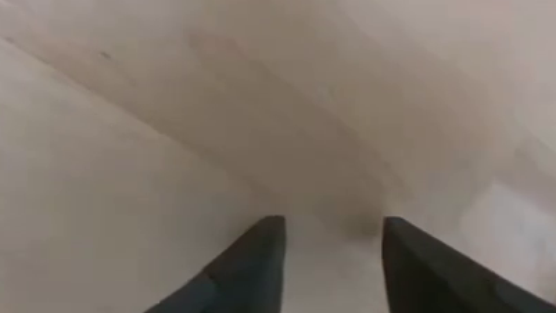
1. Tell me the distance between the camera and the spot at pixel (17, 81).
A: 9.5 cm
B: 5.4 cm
A
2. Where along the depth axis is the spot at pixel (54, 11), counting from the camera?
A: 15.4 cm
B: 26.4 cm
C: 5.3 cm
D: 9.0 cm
D
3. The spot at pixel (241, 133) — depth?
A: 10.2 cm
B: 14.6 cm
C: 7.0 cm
A
